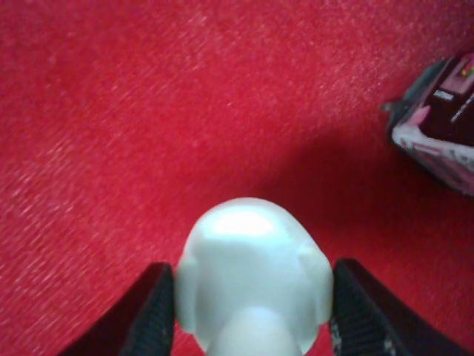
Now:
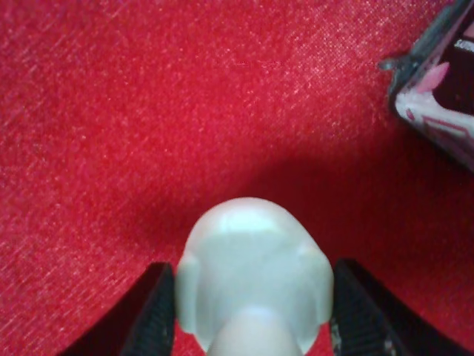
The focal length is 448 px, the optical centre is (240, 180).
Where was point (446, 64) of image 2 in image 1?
[428, 106]
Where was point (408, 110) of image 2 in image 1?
[401, 139]
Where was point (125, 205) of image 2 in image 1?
[189, 205]
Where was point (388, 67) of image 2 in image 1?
[387, 109]
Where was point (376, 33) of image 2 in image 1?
[378, 84]
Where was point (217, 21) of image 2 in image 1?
[265, 73]
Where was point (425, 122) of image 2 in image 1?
[413, 146]
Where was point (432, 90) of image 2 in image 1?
[418, 124]
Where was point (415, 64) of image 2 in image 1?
[406, 107]
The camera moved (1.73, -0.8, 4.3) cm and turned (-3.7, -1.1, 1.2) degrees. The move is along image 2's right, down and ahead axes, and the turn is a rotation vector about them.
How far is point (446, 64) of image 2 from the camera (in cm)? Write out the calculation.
In image 1: (428, 106)
Lens distortion: small
With the camera's turn undone = (428, 106) rotated by (3.7, 1.1, -1.2) degrees = (439, 71)
Parallax in x = 439 - 446 = -7 px, too small to triangulate
Estimated depth ≈ 10.9 cm
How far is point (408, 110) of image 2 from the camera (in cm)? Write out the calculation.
In image 1: (401, 139)
Lens distortion: small
With the camera's turn undone = (401, 139) rotated by (3.7, 1.1, -1.2) degrees = (411, 106)
Parallax in y = 106 - 110 = -4 px, too small to triangulate
Estimated depth ≈ 11.5 cm
